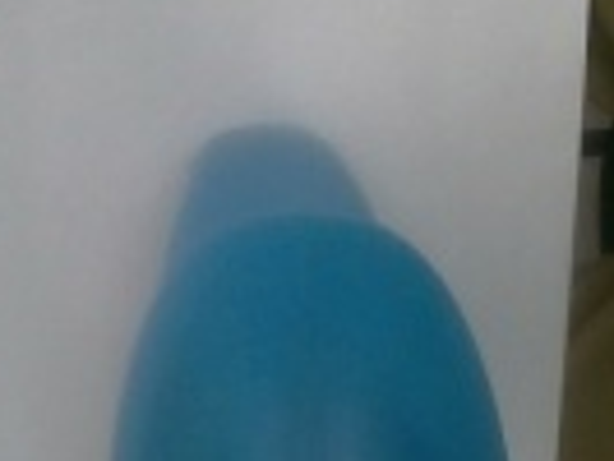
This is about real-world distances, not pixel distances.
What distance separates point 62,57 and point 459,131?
108mm

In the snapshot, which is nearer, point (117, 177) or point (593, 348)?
point (117, 177)

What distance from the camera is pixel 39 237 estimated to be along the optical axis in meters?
0.271

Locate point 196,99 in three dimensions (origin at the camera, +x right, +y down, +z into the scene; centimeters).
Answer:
(-3.0, -3.5, 26.9)

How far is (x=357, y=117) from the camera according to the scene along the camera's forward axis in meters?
0.273

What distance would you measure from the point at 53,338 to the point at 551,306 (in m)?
0.140

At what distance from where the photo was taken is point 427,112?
0.274 meters

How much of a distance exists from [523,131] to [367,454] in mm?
178

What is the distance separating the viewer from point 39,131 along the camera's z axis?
0.266 metres

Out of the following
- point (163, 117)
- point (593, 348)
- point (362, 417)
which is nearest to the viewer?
point (362, 417)

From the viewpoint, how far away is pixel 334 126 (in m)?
0.273

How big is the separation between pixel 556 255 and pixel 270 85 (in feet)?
0.303

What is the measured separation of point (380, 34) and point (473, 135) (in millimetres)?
37

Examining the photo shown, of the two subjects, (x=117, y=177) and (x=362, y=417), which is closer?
(x=362, y=417)

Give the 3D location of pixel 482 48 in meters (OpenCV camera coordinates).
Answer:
(0.047, -0.049, 0.273)

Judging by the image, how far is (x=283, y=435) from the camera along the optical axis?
115 millimetres

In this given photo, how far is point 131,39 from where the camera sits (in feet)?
0.867

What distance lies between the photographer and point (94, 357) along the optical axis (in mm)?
279

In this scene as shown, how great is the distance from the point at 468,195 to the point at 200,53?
0.083 metres

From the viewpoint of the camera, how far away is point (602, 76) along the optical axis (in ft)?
1.383

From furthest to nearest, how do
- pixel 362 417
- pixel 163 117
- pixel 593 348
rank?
pixel 593 348, pixel 163 117, pixel 362 417

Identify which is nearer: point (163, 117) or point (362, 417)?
point (362, 417)

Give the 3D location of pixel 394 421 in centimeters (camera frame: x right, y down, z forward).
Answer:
(1.0, 2.2, 11.7)
